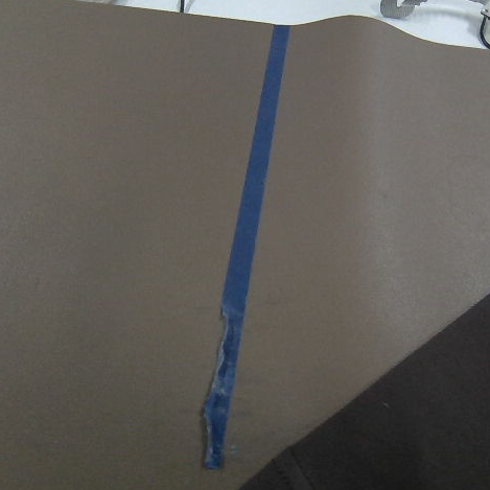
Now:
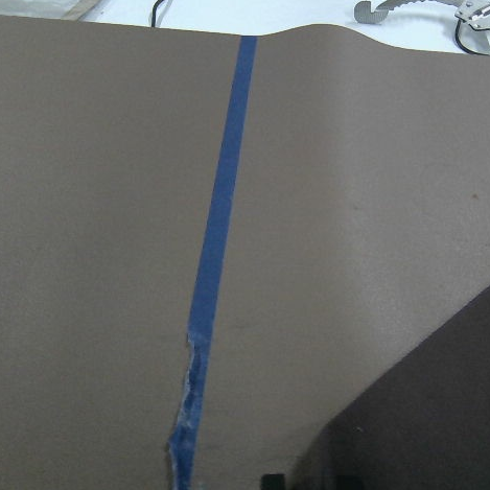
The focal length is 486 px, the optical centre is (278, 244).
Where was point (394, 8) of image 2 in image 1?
[420, 4]
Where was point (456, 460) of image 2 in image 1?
[476, 437]
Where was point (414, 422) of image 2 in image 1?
[437, 400]
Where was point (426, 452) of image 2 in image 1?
[448, 429]
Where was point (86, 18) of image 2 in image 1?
[117, 2]
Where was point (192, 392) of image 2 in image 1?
[226, 361]
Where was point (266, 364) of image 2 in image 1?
[297, 339]
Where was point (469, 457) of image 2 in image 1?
[489, 435]
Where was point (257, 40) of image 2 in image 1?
[290, 29]
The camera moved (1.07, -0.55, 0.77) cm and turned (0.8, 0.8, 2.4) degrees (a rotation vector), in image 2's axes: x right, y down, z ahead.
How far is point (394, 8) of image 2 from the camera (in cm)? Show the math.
Match in image 1: (420, 4)
Lens distortion: small
Corrected for the turn = (420, 4) rotated by (-0.8, -0.8, -2.4) degrees = (402, 8)
Parallax in x = 402 − 394 = 8 px, too small to triangulate
Depth by eye ≈ 49.8 cm
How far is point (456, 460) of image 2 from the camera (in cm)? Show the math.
Match in image 1: (476, 437)
Lens distortion: small
Corrected for the turn = (476, 437) rotated by (-0.8, -0.8, -2.4) degrees = (477, 435)
Parallax in y = 435 − 460 = -25 px
Pixels from centre = 435 − 244 = 191 px
Depth = (focal length × move down − pixels from centre × move ahead) / parallax = (486 × (-0.55) − 191 × 0.77) / (-25) = (-267.3 − 147.07) / (-25) = -414.37 / (-25) = 16.6 cm
